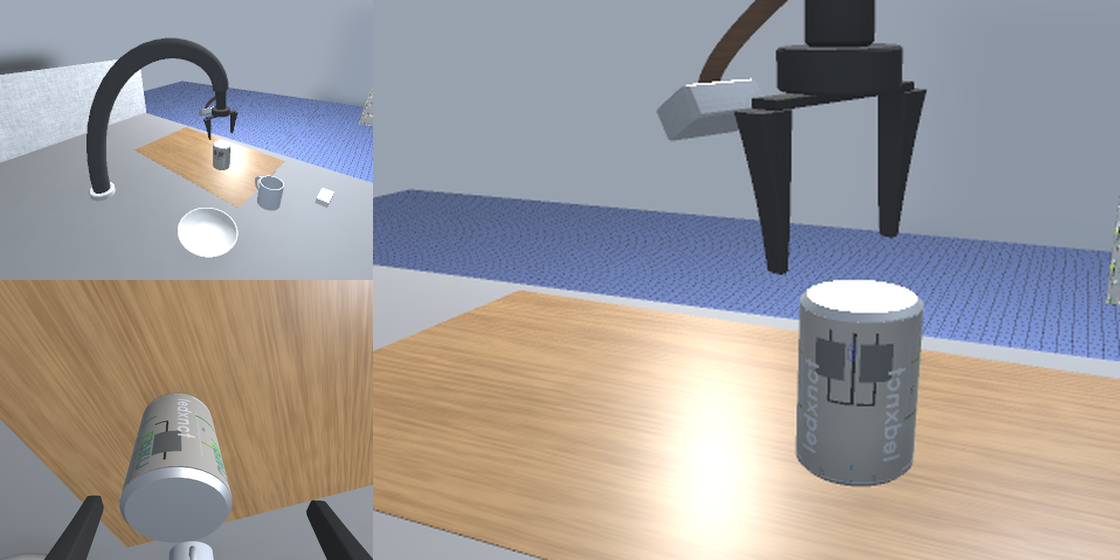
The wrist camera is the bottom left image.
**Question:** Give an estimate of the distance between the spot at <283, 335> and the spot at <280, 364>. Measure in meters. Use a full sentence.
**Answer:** The vector from the spot at <283, 335> to the spot at <280, 364> has a length of 0.025m.

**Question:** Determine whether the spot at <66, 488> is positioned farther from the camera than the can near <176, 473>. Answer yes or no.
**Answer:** Yes

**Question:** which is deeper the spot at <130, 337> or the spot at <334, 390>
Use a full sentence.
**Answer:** Measured from the camera, the farther of the spot at <130, 337> and the spot at <334, 390> is the spot at <334, 390>.

